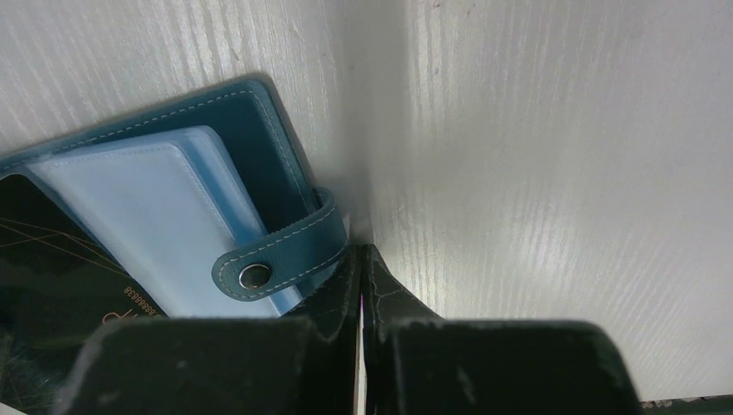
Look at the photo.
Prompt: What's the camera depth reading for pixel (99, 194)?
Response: 11.8cm

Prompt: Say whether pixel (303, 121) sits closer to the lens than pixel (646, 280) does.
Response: yes

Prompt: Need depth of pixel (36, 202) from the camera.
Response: 12.1cm

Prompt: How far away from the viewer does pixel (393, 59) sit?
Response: 10.8cm

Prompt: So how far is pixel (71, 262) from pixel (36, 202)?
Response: 2.4cm

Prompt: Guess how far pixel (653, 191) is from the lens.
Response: 13.9cm

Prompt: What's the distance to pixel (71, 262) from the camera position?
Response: 13.1cm

